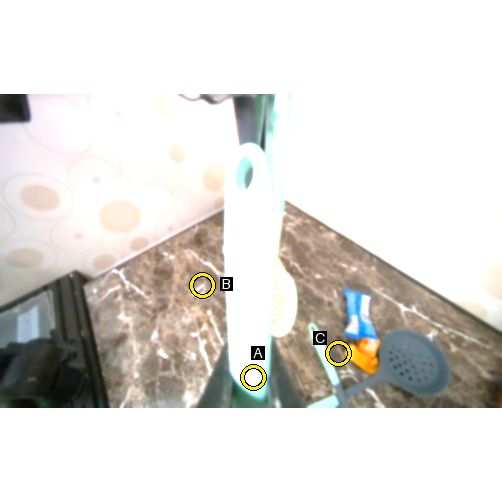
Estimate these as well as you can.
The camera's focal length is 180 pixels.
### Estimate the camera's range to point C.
14.8 inches.

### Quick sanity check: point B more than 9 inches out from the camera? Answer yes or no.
Yes.

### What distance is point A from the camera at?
2.6 inches.

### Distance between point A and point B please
17.4 inches.

